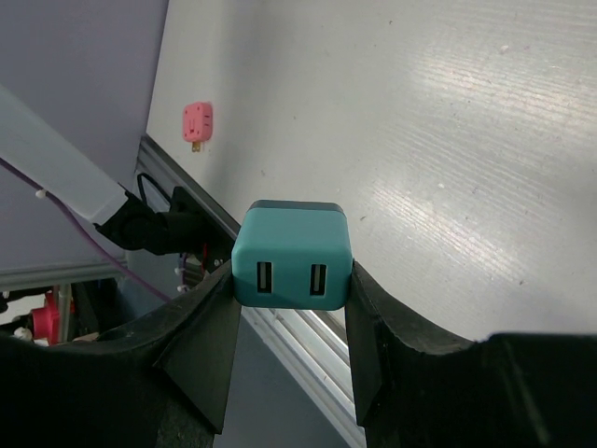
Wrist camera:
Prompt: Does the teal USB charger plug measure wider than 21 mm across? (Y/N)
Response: Y.

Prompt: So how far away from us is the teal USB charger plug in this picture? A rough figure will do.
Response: 121 mm.

